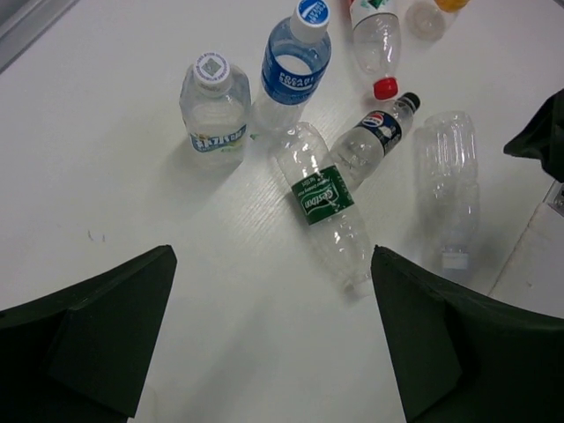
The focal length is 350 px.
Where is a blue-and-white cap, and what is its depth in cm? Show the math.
Pixel: (310, 18)
Endpoints: (290, 21), (328, 21)
Apparent span = 328 - 290 = 38 px
Real span ~ 3.1 cm
Depth = focal length * real span / apparent span = 350 * 3.1 / 38 = 28.6 cm
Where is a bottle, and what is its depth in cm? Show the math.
Pixel: (359, 150)
Endpoints: (361, 120), (391, 150)
Apparent span = sqrt((391 - 361)**2 + (150 - 120)**2) = 42 px
Real span ~ 5.3 cm
Depth = focal length * real span / apparent span = 350 * 5.3 / 42 = 44.2 cm
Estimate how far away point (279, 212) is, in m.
0.458
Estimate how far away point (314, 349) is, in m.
0.441
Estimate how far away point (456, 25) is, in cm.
54.2
